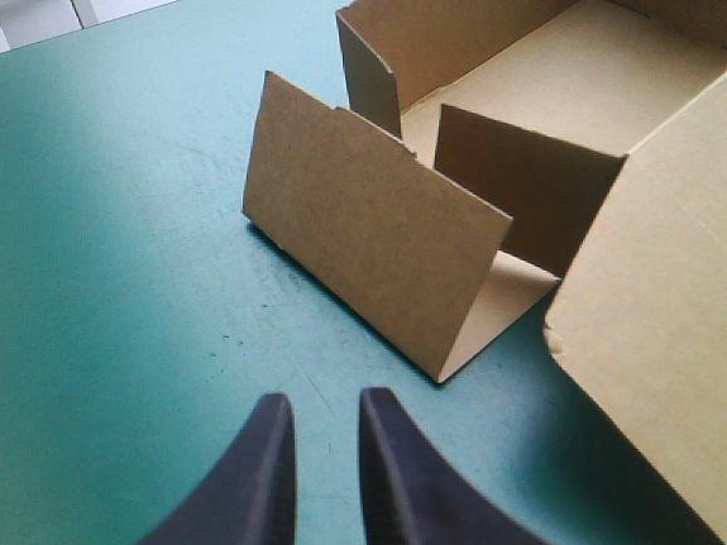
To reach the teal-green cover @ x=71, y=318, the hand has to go left.
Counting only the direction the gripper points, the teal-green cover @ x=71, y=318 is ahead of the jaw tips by 254 millimetres.
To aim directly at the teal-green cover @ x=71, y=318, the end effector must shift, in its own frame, down.
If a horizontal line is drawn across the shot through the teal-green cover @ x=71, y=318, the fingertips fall below it.
